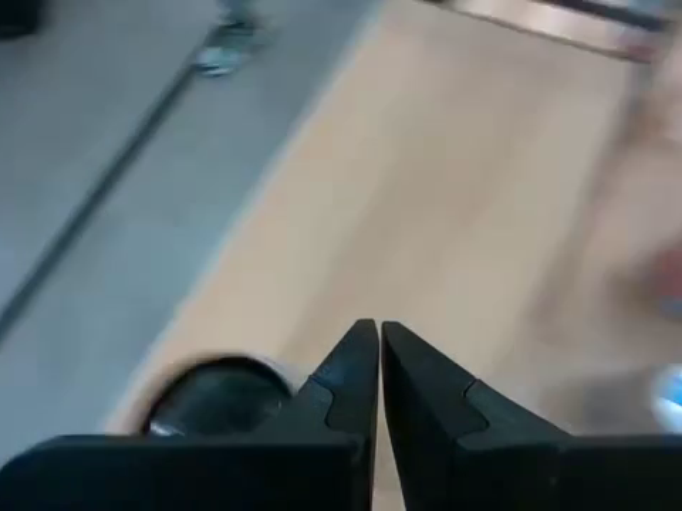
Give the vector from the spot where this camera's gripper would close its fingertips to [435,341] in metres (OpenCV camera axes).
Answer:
(0.048, 0.032, 0.167)

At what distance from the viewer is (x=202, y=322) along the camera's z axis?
0.305 m

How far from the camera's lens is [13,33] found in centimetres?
187.9

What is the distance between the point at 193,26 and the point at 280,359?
1.823 meters

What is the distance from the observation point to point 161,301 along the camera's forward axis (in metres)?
1.387

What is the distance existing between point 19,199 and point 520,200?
1.843 meters

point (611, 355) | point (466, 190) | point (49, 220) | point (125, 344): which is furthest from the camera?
point (49, 220)

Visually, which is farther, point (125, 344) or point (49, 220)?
point (49, 220)

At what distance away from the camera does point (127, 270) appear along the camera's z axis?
144.5 centimetres

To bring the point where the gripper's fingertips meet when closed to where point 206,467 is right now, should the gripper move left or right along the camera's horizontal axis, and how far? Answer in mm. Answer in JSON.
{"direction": "left", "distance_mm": 19}

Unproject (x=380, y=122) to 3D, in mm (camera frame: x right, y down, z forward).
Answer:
(28, -95, 332)

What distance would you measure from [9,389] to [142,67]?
1.204m

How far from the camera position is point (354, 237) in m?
0.307

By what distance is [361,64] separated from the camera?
350 mm

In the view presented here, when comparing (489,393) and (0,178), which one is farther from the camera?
(0,178)

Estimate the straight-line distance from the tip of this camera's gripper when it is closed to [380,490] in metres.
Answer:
0.183

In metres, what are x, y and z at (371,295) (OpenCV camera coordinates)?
(0.019, 0.026, 0.292)

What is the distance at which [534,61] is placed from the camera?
1.070ft

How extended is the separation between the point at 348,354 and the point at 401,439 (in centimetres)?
1.8

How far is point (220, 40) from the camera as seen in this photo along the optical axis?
1.694 metres

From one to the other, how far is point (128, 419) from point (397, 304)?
0.188 metres

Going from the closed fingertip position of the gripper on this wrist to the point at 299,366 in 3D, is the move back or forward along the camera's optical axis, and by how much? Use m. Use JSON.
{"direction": "forward", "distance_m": 0.176}

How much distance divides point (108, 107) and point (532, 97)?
1.748 m

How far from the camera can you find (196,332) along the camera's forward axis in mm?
304

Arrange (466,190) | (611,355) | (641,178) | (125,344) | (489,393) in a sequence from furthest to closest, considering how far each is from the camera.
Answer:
(125,344)
(641,178)
(611,355)
(466,190)
(489,393)

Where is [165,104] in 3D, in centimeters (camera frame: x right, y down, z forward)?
(-63.1, -54.4, 164.7)
